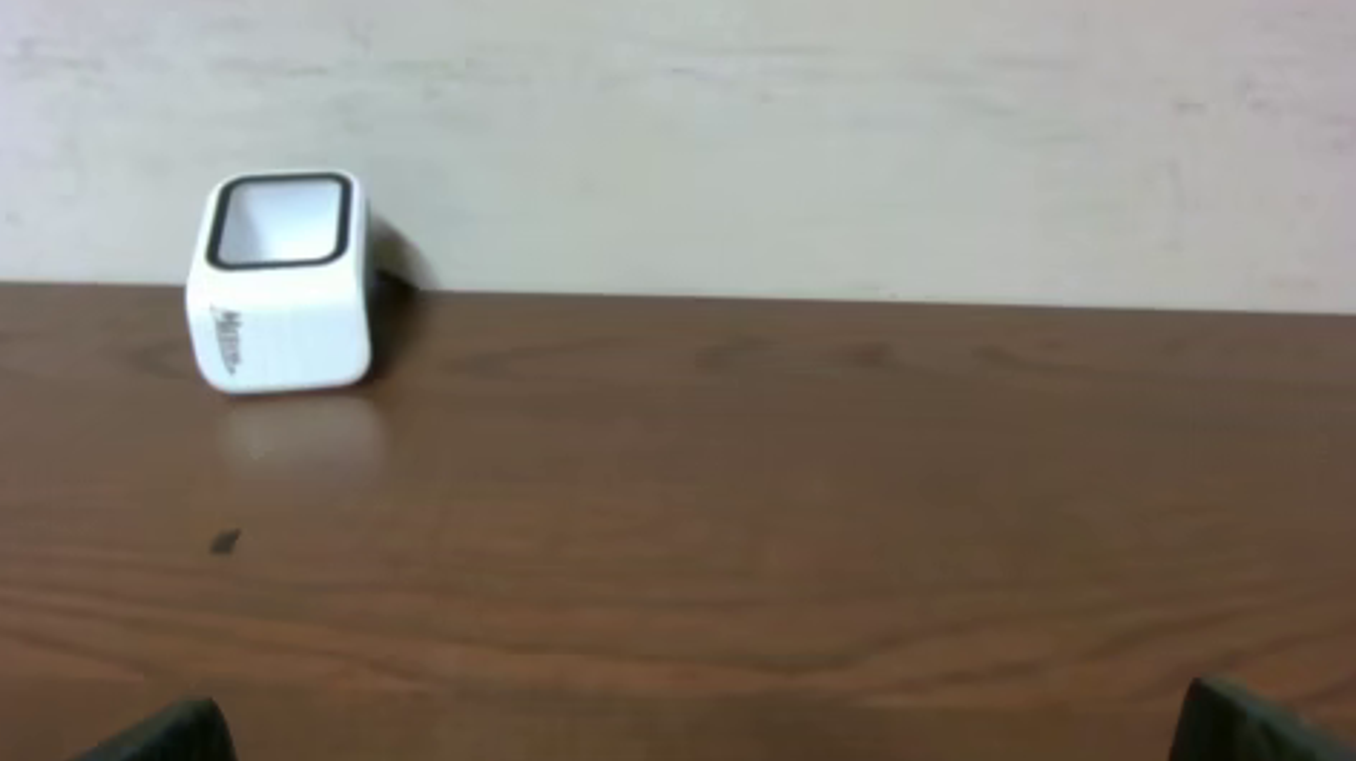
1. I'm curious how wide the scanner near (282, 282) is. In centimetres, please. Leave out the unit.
8.6
